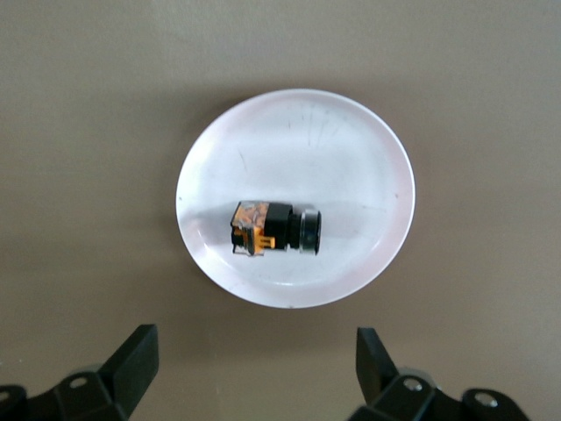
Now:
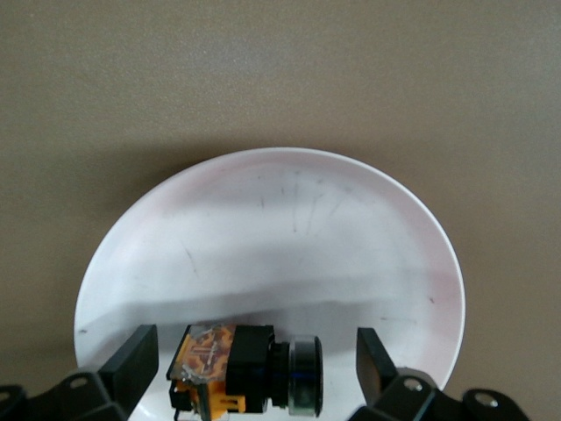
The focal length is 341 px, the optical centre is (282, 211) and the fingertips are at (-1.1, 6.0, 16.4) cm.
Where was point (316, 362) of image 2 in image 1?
[317, 224]
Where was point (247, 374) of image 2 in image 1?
[276, 225]
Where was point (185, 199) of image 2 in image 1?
[240, 121]
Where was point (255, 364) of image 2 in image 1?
[281, 221]
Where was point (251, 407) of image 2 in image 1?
[277, 245]
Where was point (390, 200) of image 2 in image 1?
[372, 128]
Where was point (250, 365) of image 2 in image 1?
[278, 221]
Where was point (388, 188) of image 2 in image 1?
[370, 119]
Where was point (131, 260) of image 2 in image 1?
[207, 159]
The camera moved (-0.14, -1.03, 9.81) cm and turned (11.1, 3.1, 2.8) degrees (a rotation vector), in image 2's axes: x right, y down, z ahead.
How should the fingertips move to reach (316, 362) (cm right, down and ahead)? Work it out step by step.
Match in image 1: (317, 224)
Lens distortion: small
Corrected for the turn = (317, 224) rotated by (-11.1, -3.1, -2.8) degrees = (301, 290)
Disparity in y = 290 - 362 = -72 px
Pixels from centre = 290 - 211 = 79 px
Depth = (focal length * move down - pixels from centre * move ahead) / disparity = (341 * (-1.03) - 79 * 9.81) / (-72) = (-351.23 - 774.99) / (-72) = -1126.22 / (-72) = 15.6 cm
Right of the camera = (x - centre x) * depth / focal length = (316 - 282) * 15.6 / 341 = 1.6 cm
Down from the camera = (y - centre y) * depth / focal length = (362 - 211) * 15.6 / 341 = 6.9 cm
From the fingertips = (right, down, depth) - fingertips = (1.6, 6.9, 15.6) - (-1.1, 6.0, 16.4) = (2.7, 0.9, -0.8) cm
If I closed now, would that point be between the fingertips? maybe
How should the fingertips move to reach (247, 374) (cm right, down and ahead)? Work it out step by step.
Match in image 1: (276, 225)
Lens distortion: small
Corrected for the turn = (276, 225) rotated by (-11.1, -3.1, -2.8) degrees = (259, 293)
Disparity in y = 293 - 374 = -81 px
Pixels from centre = 293 - 211 = 82 px
Depth = (focal length * move down - pixels from centre * move ahead) / disparity = (341 * (-1.03) - 82 * 9.81) / (-81) = (-351.23 - 804.42) / (-81) = -1155.65 / (-81) = 14.3 cm
Right of the camera = (x - centre x) * depth / focal length = (247 - 282) * 14.3 / 341 = -1.5 cm
Down from the camera = (y - centre y) * depth / focal length = (374 - 211) * 14.3 / 341 = 6.8 cm
From the fingertips = (right, down, depth) - fingertips = (-1.5, 6.8, 14.3) - (-1.1, 6.0, 16.4) = (-0.4, 0.8, -2.1) cm
If I closed now, would that point be between the fingertips? yes
